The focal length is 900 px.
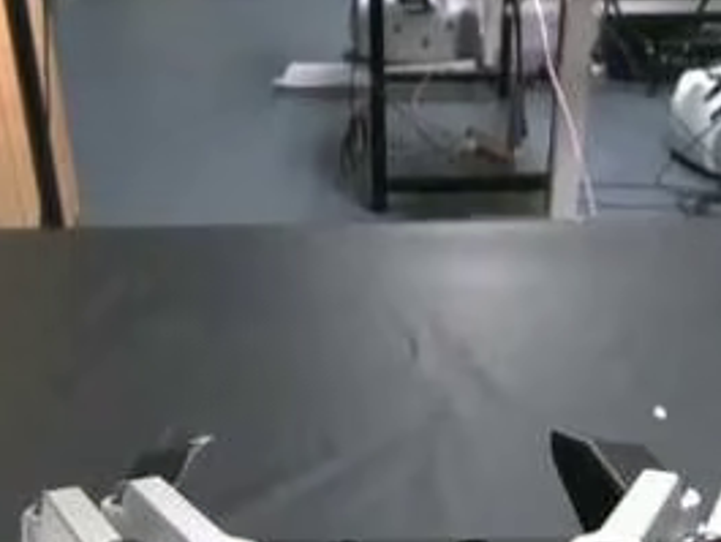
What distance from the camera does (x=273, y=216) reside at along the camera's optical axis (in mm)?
2566

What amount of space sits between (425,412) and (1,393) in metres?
0.222

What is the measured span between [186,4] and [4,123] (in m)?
3.306

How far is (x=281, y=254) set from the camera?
594 mm

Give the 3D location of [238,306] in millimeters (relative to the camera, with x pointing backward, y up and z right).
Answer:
(-537, -21, -74)

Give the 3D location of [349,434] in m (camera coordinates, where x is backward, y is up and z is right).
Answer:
(-0.435, -0.078, -0.005)

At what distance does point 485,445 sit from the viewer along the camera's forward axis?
428mm

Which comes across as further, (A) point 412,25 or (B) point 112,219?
(A) point 412,25

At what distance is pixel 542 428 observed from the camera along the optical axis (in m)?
0.437

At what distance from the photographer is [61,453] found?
427 mm

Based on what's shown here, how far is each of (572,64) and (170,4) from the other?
3.848 meters

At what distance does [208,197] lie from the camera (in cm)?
269.3

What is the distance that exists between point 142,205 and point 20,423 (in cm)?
226.0

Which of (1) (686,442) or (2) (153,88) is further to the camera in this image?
(2) (153,88)

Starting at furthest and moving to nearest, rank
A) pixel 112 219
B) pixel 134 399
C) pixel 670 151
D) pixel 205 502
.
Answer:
pixel 670 151
pixel 112 219
pixel 134 399
pixel 205 502

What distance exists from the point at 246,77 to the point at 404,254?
333.1 centimetres

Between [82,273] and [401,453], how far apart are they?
26.6 centimetres

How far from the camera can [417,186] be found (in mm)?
2613

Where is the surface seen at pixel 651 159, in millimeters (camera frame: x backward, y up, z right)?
(-2892, 361, 938)

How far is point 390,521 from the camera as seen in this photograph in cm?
38.5

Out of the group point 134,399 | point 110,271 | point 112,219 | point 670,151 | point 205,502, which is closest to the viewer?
point 205,502

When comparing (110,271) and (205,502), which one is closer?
(205,502)

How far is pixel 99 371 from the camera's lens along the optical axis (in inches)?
19.07
